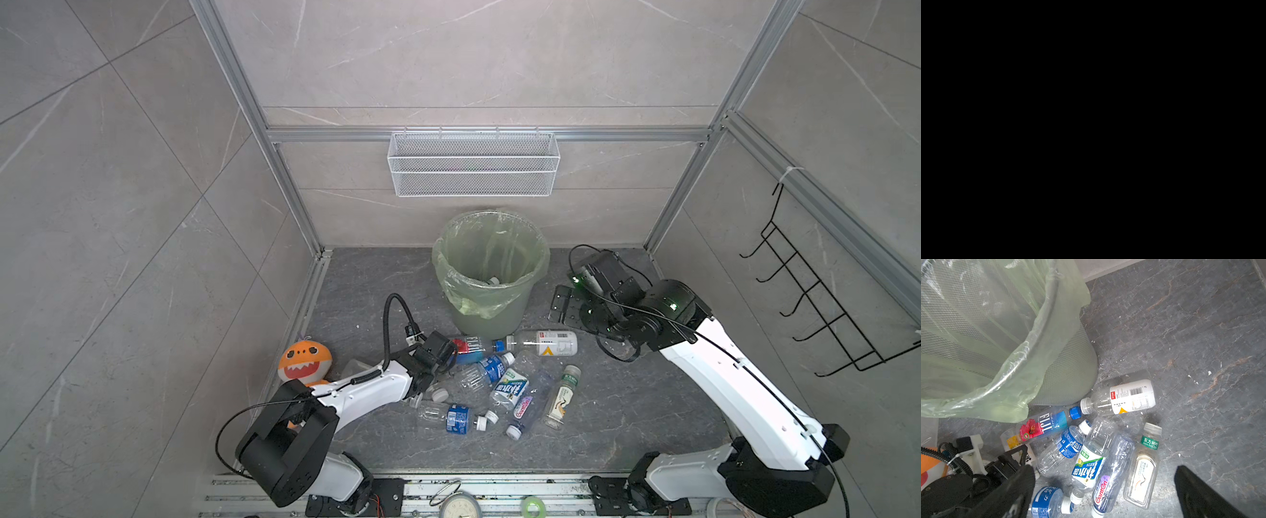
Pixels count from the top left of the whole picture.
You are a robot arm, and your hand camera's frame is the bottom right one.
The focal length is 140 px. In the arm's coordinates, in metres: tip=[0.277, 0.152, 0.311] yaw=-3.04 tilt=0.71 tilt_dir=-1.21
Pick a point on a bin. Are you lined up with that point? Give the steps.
Bin: at (1068, 371)
Where the gripper would land if lowered straight down: (1132, 434)
Error right in the picture ≈ -0.100 m
Error up in the picture ≈ 0.112 m
Picture right, in the arm's axes = (cos(yaw), sin(yaw)) = (cos(-3.04), sin(-3.04)) = (-0.995, -0.101)
Picture up, in the arm's axes = (-sin(yaw), cos(yaw)) = (0.101, -0.995)
Move = error right * picture right + error up * picture up = -0.100 * (-0.995, -0.101) + 0.112 * (0.101, -0.995) = (0.111, -0.101) m
New position = tip + move = (0.277, 0.152) + (0.111, -0.101) = (0.388, 0.051) m
Length of the move = sqrt(0.111^2 + (-0.101)^2) = 0.150 m
Lined up (within 0.02 m)? 0.150 >= 0.02, so no
